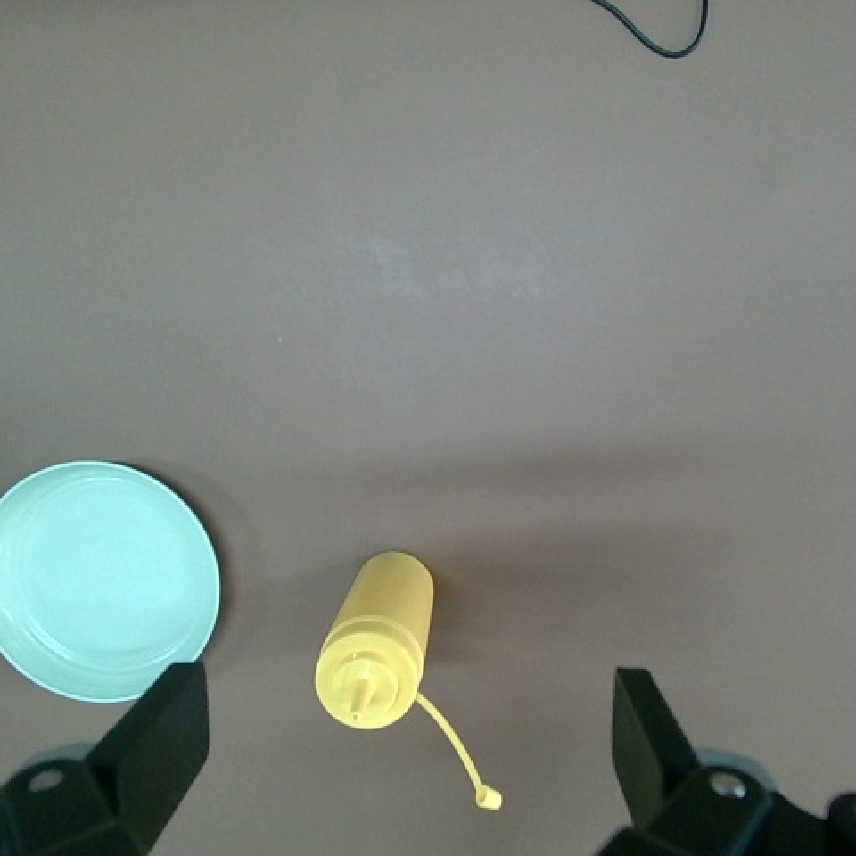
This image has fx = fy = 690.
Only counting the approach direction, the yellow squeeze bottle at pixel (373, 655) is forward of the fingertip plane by 22.6 centimeters.
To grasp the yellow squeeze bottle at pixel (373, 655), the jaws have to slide left.
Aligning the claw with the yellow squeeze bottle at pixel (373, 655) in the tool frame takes 3.9 centimeters to the left and 9.7 centimeters down.
